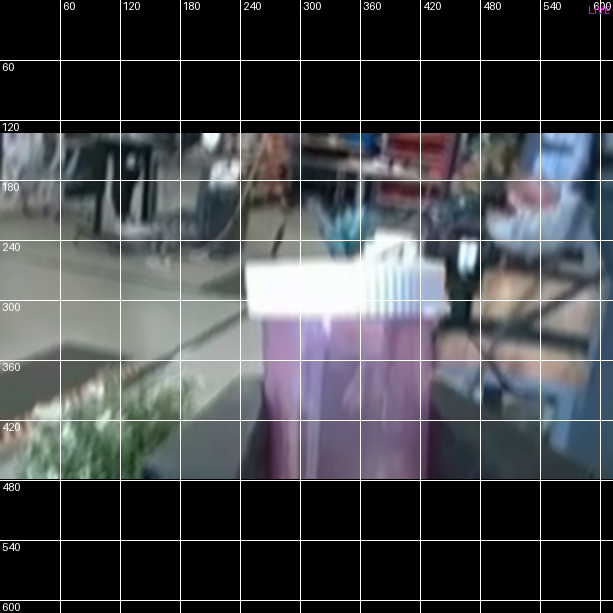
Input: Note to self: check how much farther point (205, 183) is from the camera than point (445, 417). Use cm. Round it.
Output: 577 cm
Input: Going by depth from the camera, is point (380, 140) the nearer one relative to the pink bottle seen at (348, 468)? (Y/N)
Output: N
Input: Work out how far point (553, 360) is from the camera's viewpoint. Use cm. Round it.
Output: 153 cm
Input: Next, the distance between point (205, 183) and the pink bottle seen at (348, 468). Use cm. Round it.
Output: 592 cm
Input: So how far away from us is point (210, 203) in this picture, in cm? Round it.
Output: 590 cm
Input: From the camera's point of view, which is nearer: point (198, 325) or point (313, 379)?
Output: Point (313, 379)
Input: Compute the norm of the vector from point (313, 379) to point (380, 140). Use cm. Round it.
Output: 594 cm
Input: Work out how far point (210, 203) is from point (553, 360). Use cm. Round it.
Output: 465 cm
